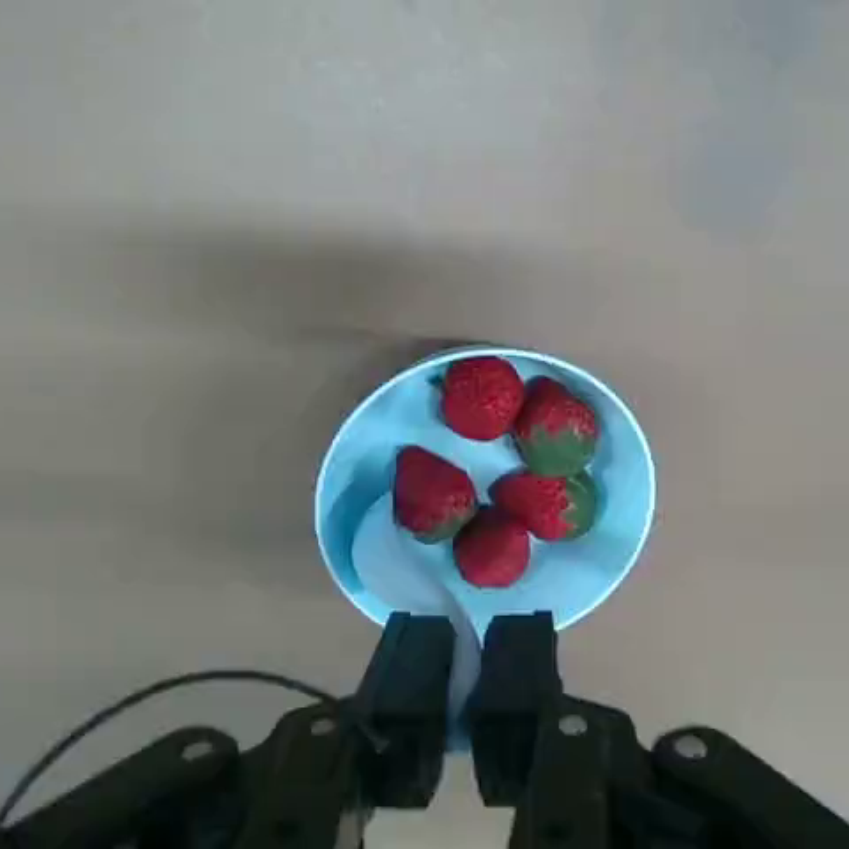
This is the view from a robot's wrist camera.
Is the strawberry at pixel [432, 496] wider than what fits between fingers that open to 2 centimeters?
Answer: yes
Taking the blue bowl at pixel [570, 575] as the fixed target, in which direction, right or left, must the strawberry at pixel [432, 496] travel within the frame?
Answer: right
